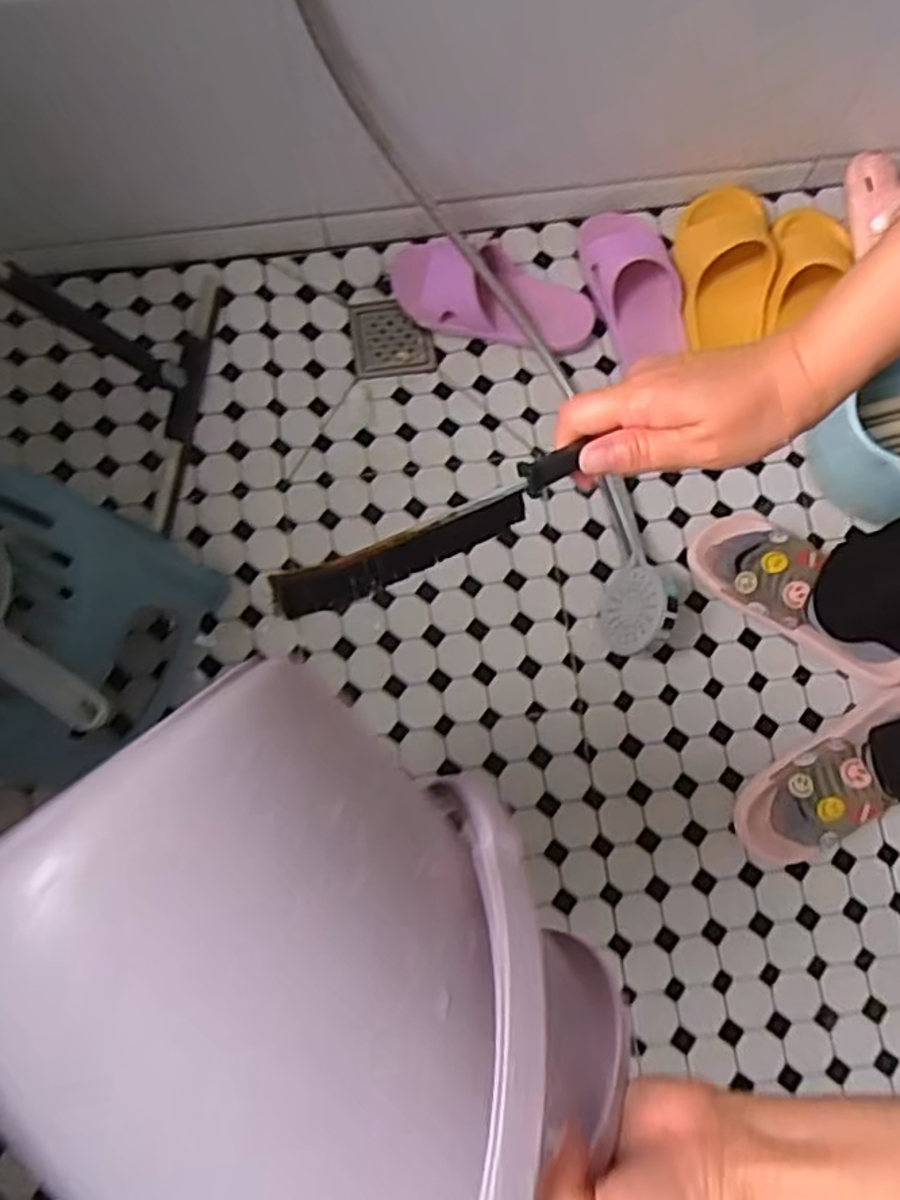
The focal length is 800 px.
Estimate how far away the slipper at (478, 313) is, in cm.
95.1
